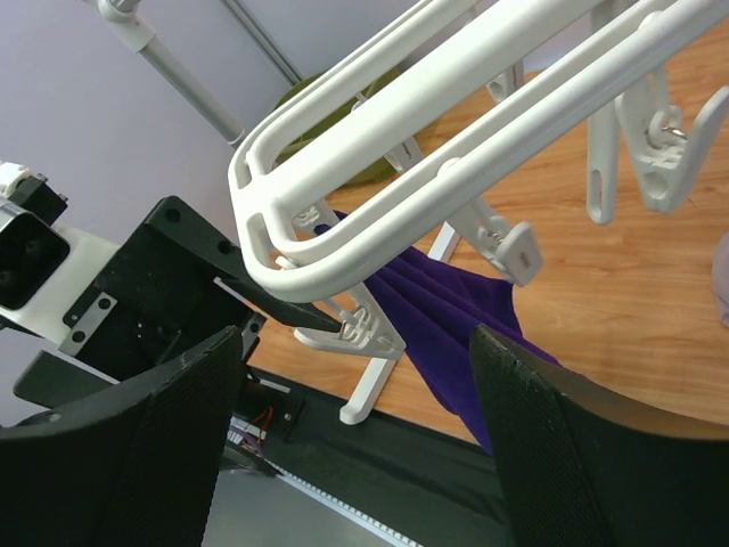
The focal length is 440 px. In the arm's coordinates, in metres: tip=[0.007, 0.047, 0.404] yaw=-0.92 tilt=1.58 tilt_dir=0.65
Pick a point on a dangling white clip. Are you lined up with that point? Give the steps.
Dangling white clip: at (662, 143)
Going straight down, the gripper lands at: (609, 530)
Gap right in the picture ≈ 0.121 m
Gap up in the picture ≈ 0.090 m
Picture right, in the arm's axes = (cos(yaw), sin(yaw)) = (cos(-0.92), sin(-0.92)) = (0.606, -0.796)
Picture up, in the arm's axes = (-sin(yaw), cos(yaw)) = (0.796, 0.606)
Move = gap right × picture right + gap up × picture up = 0.121 × (0.606, -0.796) + 0.090 × (0.796, 0.606) = (0.145, -0.042) m
Target = tip + move = (0.007, 0.047) + (0.145, -0.042) = (0.152, 0.005) m
Distance to move = √(0.145² + (-0.042)²) = 0.151 m
Lined up (within 0.02 m)? 0.151 ≥ 0.02, so no
